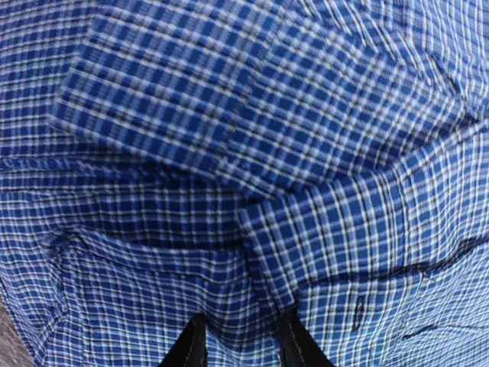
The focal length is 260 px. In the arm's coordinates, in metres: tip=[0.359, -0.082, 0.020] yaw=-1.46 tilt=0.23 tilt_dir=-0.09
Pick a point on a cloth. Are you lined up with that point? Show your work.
Cloth: pixel (237, 162)
Spot straight below the gripper: (244, 323)
Gap right in the image ≈ -0.001 m
Gap up in the image ≈ 0.063 m
Image right, in the arm's axes = (cos(yaw), sin(yaw)) = (cos(-1.46), sin(-1.46)) = (0.111, -0.994)
Image up, in the arm's axes = (-sin(yaw), cos(yaw)) = (0.994, 0.111)
Move = gap right * image right + gap up * image up = -0.001 * (0.111, -0.994) + 0.063 * (0.994, 0.111) = (0.063, 0.008) m
Target = tip + move = (0.359, -0.082) + (0.063, 0.008) = (0.422, -0.074) m
Length of the move = sqrt(0.063^2 + 0.008^2) = 0.064 m
Lined up (within 0.02 m)? 0.064 >= 0.02, so no
